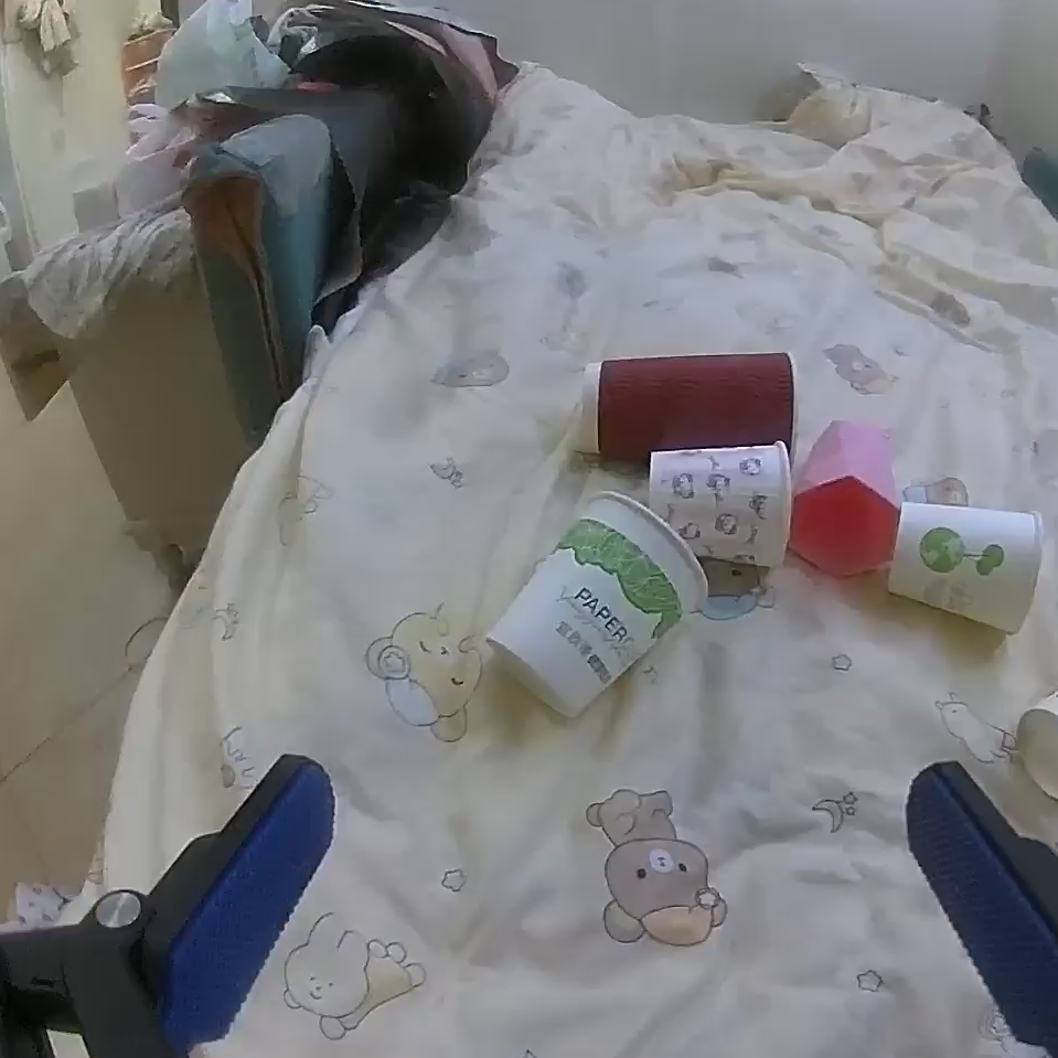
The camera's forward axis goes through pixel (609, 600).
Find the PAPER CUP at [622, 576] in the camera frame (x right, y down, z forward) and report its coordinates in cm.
(0.2, 0.2, 28.2)

